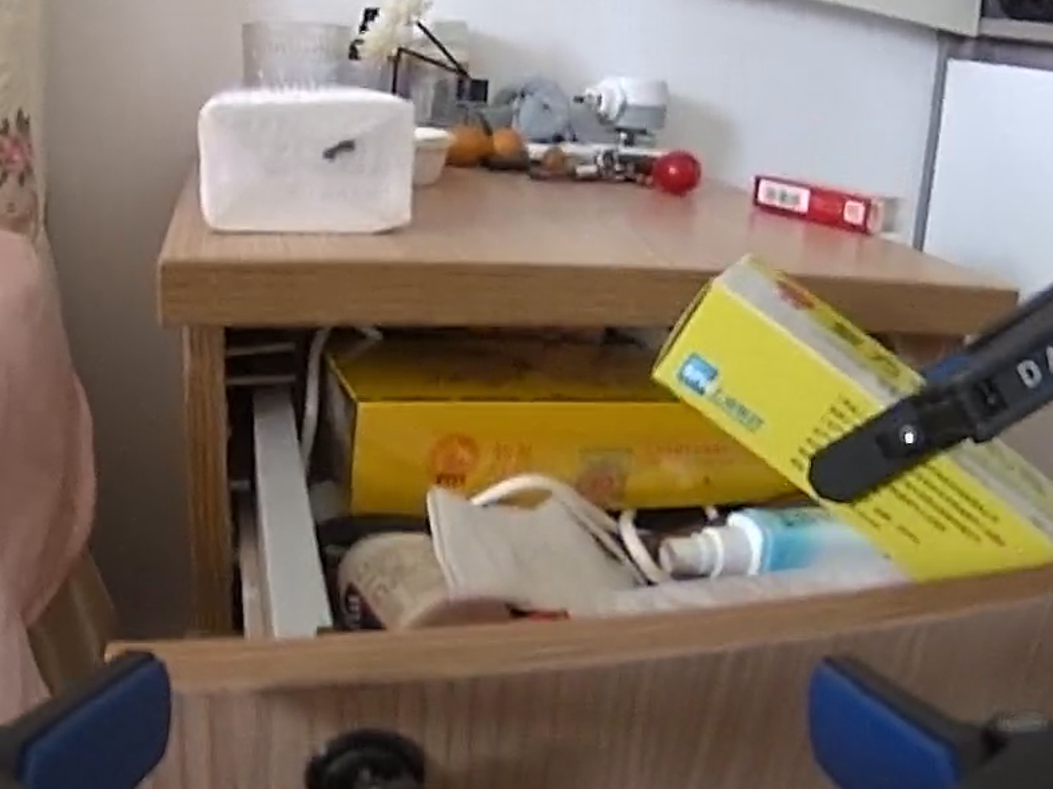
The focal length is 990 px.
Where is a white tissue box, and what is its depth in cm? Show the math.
Position in the image: (306, 162)
Edges: (199, 160), (413, 160)
Span in pixels = 413 - 199 = 214 px
Real span ≈ 9.0 cm
Depth = focal length * real span / span in pixels = 990 * 9.0 / 214 = 41.6 cm
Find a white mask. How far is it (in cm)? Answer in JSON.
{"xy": [524, 546], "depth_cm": 37.1}
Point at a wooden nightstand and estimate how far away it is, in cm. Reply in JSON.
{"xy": [551, 252], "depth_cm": 40.7}
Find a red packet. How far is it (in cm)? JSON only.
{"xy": [825, 202], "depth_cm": 58.0}
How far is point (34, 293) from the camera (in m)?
0.539
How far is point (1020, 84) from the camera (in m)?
0.805
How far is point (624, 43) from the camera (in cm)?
82.5
